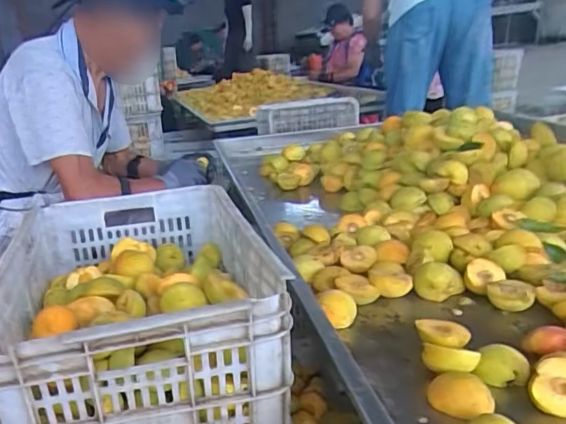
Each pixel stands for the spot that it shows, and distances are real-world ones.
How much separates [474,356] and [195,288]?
0.358 m

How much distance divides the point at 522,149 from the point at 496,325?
0.558 meters

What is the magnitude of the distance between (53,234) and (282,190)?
2.649 feet

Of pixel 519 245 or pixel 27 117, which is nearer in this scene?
pixel 519 245

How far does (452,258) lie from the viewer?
3.189ft

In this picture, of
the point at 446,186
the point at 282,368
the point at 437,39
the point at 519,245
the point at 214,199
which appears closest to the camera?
the point at 282,368

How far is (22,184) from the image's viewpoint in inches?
48.52

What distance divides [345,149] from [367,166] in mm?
246

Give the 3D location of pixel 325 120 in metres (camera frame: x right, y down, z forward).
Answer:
(0.163, -0.377, 2.378)

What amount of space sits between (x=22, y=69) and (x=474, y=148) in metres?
0.975

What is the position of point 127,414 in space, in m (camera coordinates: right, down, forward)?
(-0.171, 0.224, 0.549)

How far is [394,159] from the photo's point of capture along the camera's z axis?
1.482 meters

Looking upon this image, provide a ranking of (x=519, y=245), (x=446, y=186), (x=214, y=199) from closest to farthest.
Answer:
(x=519, y=245) < (x=214, y=199) < (x=446, y=186)

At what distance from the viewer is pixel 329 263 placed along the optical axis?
1005 millimetres

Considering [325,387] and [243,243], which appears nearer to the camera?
[243,243]

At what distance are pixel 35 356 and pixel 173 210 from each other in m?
0.590

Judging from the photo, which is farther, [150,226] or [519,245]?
[150,226]

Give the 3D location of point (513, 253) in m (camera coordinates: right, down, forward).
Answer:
(0.370, 0.073, 0.946)

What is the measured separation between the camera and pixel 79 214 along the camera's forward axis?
992mm

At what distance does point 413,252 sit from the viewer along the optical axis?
3.223 ft

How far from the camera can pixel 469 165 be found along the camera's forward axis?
121.3 cm

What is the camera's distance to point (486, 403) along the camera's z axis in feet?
1.969

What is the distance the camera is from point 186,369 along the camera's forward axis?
0.554 metres
